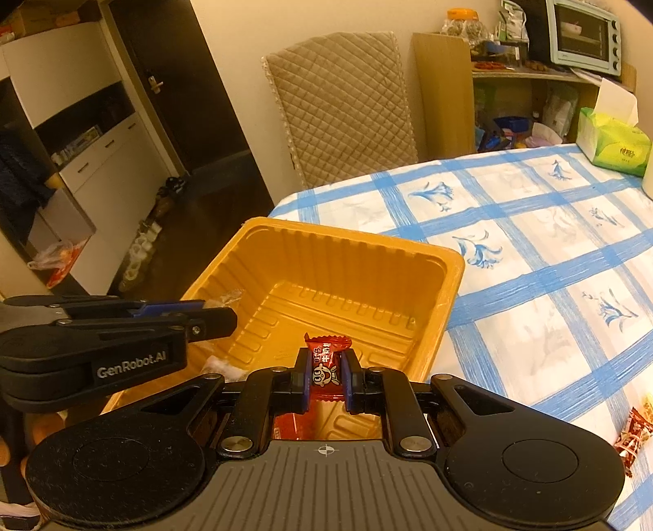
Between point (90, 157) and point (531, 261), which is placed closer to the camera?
point (531, 261)

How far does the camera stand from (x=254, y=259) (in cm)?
30.6

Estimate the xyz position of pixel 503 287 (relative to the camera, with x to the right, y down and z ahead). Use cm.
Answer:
(16.9, 0.5, 25.6)

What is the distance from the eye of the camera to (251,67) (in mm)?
899

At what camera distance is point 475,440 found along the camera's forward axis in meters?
0.05

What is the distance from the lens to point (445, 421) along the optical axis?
2.89 inches

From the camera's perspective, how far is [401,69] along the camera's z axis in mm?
790

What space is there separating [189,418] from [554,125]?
1.38m

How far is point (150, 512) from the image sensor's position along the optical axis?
0.108ft

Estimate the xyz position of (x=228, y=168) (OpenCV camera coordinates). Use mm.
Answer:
(-884, -1037, 2547)

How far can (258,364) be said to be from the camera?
0.27m

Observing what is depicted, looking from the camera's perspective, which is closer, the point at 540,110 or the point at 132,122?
the point at 540,110

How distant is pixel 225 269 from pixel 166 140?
2.90 m

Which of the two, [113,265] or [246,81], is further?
[113,265]

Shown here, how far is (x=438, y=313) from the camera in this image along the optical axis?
186 mm

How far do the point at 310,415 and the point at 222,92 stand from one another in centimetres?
280.3

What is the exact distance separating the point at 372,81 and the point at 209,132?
222.3 centimetres

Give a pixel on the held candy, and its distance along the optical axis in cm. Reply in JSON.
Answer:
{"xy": [327, 362], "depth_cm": 13.7}
